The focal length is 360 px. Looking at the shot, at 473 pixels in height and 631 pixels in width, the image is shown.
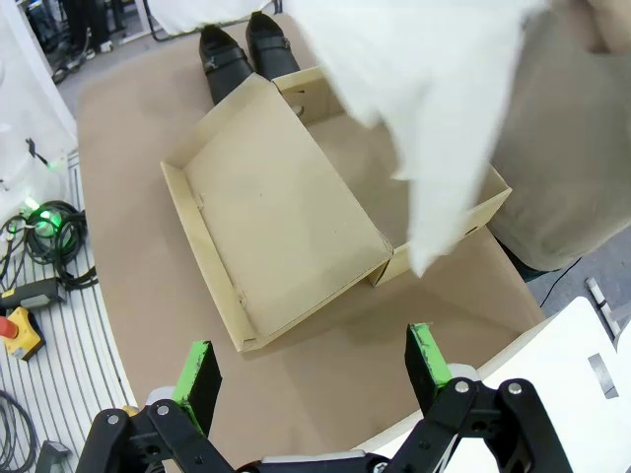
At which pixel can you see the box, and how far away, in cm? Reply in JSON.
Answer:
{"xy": [287, 207], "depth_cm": 45.6}

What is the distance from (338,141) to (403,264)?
26.5 centimetres

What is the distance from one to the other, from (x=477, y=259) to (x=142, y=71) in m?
0.815

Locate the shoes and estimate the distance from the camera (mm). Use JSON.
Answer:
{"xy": [242, 54], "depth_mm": 601}

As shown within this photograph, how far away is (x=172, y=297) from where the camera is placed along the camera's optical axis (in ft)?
1.577

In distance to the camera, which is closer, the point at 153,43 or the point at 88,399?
the point at 88,399

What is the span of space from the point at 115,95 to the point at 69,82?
2.190 metres

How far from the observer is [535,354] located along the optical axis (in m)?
0.322

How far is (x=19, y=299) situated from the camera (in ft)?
1.788

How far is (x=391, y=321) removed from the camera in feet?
1.562

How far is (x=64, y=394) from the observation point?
51.7cm

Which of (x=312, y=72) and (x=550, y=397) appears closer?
(x=550, y=397)

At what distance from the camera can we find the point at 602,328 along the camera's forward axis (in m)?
0.333

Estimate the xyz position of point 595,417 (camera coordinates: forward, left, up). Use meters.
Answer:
(0.328, -0.372, -0.231)

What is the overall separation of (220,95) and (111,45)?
8.200 ft

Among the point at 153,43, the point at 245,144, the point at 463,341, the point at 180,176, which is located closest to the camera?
the point at 463,341

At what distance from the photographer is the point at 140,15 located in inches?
88.85

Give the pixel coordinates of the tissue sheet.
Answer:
[434,109]

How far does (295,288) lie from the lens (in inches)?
17.14

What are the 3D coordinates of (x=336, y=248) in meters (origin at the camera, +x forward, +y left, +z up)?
(0.416, -0.024, -0.005)
